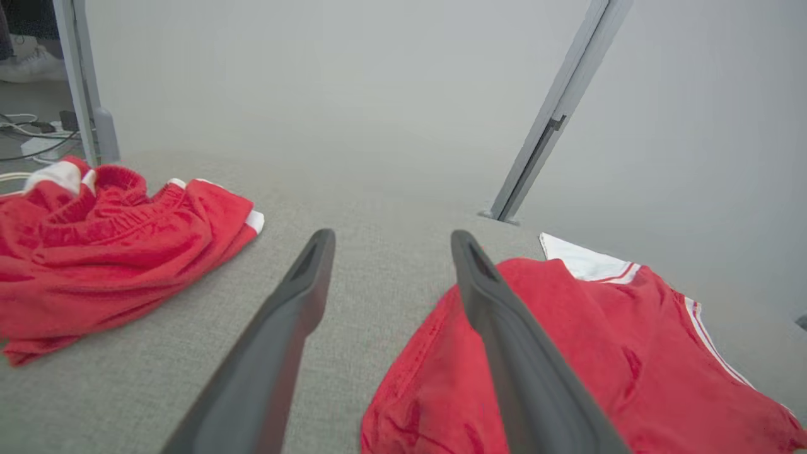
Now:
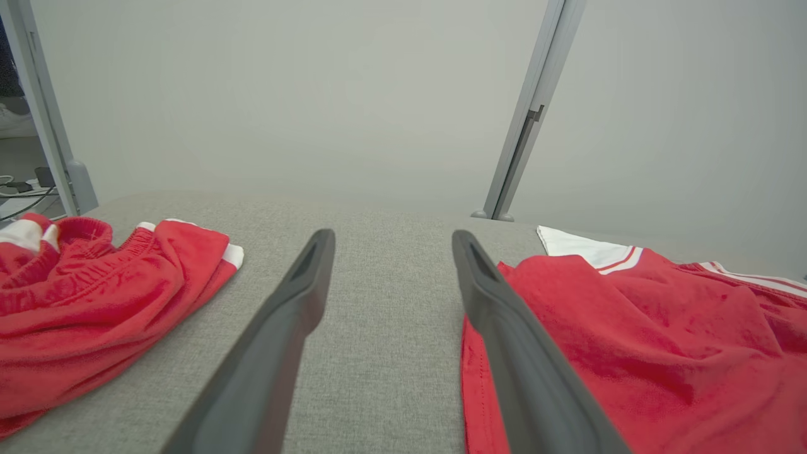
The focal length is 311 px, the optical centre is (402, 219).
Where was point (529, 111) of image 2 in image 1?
[551, 119]
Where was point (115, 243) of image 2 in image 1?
[148, 194]
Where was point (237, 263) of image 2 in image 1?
[258, 229]
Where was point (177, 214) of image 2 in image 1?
[203, 174]
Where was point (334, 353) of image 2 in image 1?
[340, 321]
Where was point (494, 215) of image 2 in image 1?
[501, 217]
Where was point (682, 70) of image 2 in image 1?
[708, 99]
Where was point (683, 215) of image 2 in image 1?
[686, 242]
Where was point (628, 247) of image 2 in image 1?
[626, 263]
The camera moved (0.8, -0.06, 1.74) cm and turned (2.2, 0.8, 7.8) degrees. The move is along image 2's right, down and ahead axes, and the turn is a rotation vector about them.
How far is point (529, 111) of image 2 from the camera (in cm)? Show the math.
Match in image 1: (551, 119)
Lens distortion: small
With the camera's turn undone = (551, 119) rotated by (-2.2, -0.8, -7.8) degrees = (530, 114)
Parallax in y = 114 - 111 = 3 px, too small to triangulate
Depth by eye: about 66.1 cm
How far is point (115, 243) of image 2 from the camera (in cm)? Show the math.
Match in image 1: (148, 194)
Lens distortion: too large to triangulate
Depth by eye: about 29.4 cm
